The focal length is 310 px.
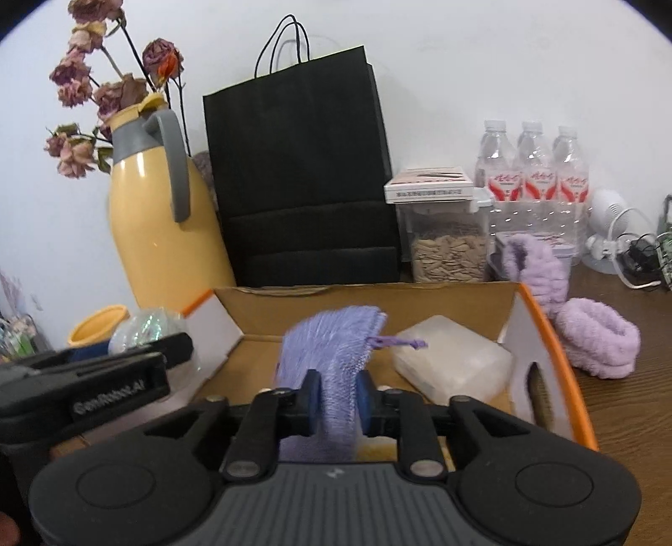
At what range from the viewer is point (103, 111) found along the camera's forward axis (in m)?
0.28

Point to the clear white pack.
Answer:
(452, 363)

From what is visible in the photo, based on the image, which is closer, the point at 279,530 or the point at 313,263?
the point at 279,530

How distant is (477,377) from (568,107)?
46.6 cm

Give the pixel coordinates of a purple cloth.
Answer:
(331, 348)

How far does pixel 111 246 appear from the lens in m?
0.67

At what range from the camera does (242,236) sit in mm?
444

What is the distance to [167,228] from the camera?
0.966ft

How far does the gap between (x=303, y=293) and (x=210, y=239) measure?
5.42 inches

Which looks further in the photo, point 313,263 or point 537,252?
point 313,263

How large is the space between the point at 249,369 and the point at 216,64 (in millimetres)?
518

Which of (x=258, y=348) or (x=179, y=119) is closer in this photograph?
(x=258, y=348)

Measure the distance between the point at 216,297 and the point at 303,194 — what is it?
0.17 metres

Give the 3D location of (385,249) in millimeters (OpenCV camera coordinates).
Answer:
(63, -70, 398)

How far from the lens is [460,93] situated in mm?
365

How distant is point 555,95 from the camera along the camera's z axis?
315mm

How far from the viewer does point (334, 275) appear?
433 millimetres

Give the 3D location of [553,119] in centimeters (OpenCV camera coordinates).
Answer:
(33.9, -28.9, 33.8)

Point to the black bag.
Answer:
(303,167)

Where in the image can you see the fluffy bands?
(596,340)

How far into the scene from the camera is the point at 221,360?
0.32 m
